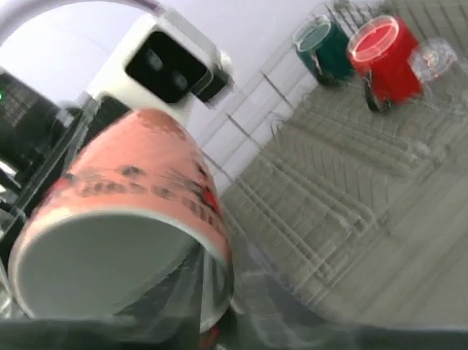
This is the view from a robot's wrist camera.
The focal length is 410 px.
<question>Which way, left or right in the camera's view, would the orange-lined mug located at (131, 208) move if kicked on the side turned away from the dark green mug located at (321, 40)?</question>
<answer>Right.</answer>
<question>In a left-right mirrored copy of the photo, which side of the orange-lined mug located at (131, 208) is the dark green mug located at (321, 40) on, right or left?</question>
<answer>Left.</answer>
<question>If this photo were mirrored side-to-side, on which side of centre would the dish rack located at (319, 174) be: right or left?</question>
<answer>Left.</answer>
